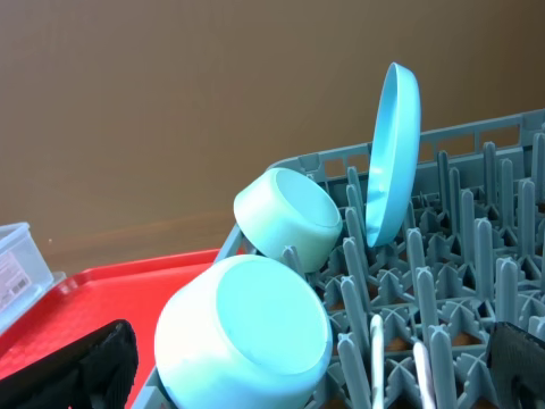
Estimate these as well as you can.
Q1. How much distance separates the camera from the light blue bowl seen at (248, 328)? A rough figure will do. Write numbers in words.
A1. Twenty-one centimetres

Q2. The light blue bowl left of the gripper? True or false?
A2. True

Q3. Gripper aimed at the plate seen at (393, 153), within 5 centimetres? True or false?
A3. False

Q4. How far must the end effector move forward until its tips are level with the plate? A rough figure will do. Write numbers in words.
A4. Twenty-one centimetres

